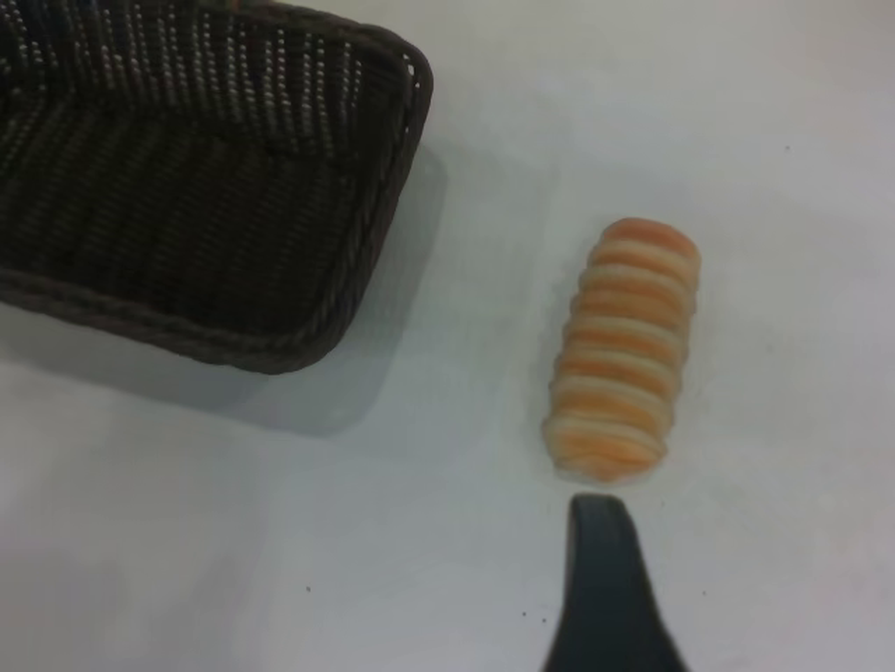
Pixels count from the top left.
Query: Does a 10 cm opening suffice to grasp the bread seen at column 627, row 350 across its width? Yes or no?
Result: yes
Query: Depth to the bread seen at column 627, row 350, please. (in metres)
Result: roughly 0.43 m
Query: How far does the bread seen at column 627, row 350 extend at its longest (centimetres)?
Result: roughly 15 cm
